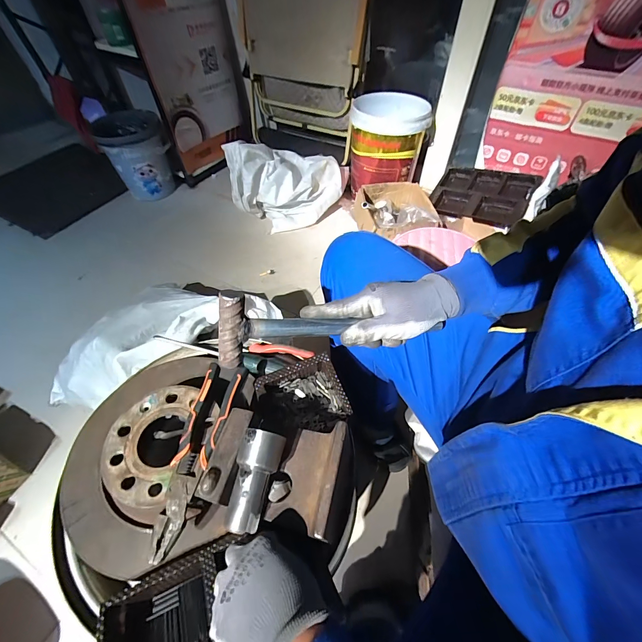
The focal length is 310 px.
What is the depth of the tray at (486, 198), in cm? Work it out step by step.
Edges: (431, 192), (528, 203)
True size parallel to the image plane ≈ 35.5 cm
Size in the image = √((528 − 431)² + (203 − 192)²) = 98 px
Depth = focal length × true size ÷ size in the image = 310 × 35.5 ÷ 98 = 112.3 cm
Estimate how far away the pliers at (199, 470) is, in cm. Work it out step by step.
Edges: (218, 364), (162, 563)
True size parallel to the image plane ≈ 24.8 cm
Size in the image = √((218 − 162)² + (563 − 364)²) = 207 px
Depth = focal length × true size ÷ size in the image = 310 × 24.8 ÷ 207 = 37.1 cm
